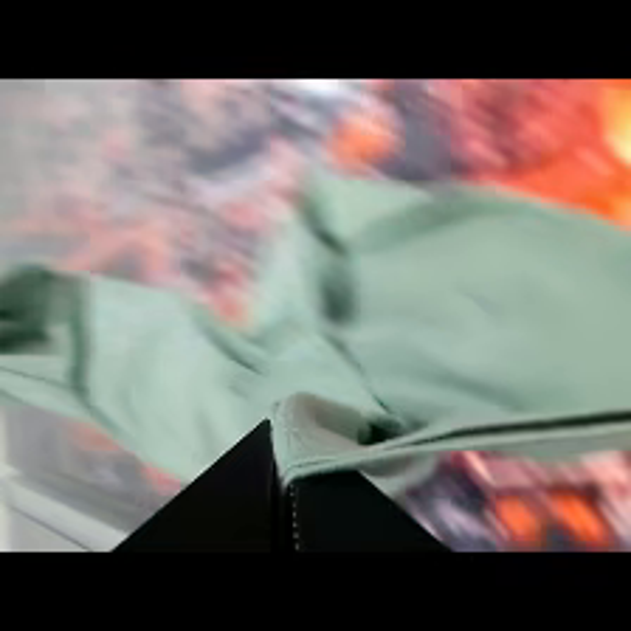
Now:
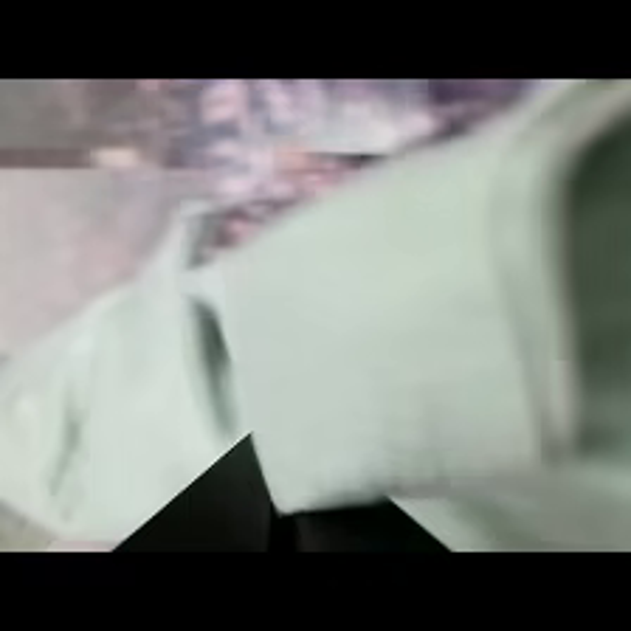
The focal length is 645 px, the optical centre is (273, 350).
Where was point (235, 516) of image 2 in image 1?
on the gripper
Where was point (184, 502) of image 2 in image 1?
on the gripper
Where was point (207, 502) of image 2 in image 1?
on the gripper
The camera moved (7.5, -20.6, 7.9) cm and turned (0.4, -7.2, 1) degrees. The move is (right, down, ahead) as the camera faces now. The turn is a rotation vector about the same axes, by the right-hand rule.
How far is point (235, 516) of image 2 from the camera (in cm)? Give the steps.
Match in image 1: it moves with the camera, so can't triangulate
Estimated depth: about 13.4 cm
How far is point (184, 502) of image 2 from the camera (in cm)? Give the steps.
Match in image 1: it moves with the camera, so can't triangulate
Estimated depth: about 14.0 cm
